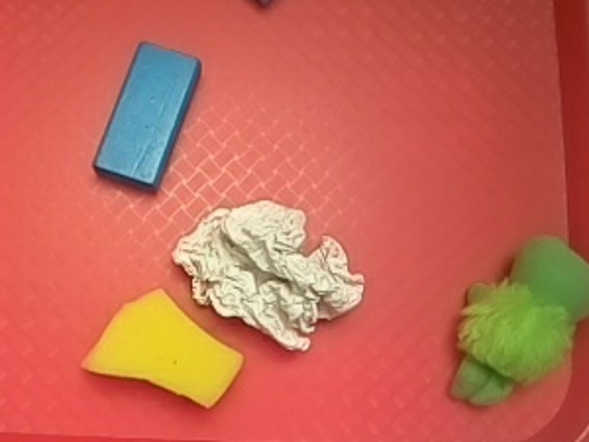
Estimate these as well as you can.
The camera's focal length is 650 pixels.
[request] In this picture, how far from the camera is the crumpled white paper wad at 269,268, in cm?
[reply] 26.2 cm.
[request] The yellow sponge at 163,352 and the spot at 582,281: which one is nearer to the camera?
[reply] The yellow sponge at 163,352.
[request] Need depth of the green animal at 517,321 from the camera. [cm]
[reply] 27.7 cm.
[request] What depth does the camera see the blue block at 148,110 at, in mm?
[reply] 282 mm.
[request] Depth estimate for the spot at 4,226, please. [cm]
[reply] 27.3 cm.
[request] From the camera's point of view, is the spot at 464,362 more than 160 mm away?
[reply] Yes.
